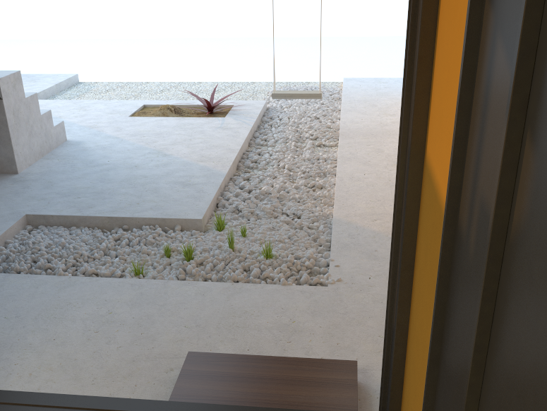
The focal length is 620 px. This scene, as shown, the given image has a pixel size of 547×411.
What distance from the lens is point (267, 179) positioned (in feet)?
16.1

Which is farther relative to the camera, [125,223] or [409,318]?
[125,223]

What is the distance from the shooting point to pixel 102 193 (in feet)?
14.6

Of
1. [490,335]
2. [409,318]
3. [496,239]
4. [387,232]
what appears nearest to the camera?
[496,239]

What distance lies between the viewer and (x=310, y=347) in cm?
276

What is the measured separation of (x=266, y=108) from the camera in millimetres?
7074

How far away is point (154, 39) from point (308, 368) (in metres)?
16.6

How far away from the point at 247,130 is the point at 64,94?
3.37 metres

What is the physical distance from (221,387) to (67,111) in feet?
16.9

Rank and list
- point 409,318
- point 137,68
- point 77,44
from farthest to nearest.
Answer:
point 77,44, point 137,68, point 409,318

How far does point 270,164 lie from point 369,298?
2.38 meters

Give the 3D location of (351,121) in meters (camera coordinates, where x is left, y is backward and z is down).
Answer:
(-0.79, -6.40, -0.85)

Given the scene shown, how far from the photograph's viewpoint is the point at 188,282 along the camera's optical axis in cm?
333

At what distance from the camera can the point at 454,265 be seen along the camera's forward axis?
46.1 inches

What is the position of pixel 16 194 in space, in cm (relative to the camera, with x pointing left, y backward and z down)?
(184, -447, -8)

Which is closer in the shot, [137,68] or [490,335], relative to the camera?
[490,335]

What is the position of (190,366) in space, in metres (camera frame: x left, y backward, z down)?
(0.34, -2.47, 0.65)

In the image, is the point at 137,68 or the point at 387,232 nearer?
the point at 387,232

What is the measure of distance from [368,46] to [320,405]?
47.2 ft

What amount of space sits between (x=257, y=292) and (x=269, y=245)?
1.42ft

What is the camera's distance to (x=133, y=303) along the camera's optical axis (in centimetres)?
314

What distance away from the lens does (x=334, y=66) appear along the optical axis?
1335 cm

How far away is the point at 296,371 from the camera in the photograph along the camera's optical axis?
243cm
